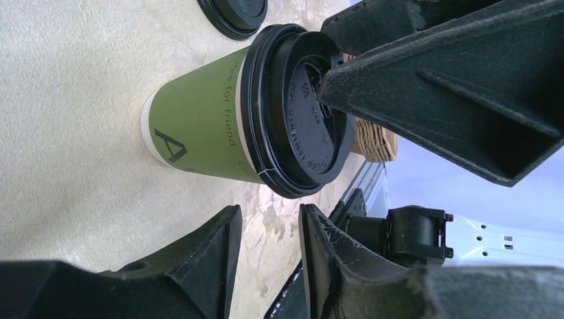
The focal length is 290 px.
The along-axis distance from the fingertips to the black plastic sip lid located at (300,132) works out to 17 mm.
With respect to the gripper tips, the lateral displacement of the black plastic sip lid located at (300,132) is 14 mm to the right.
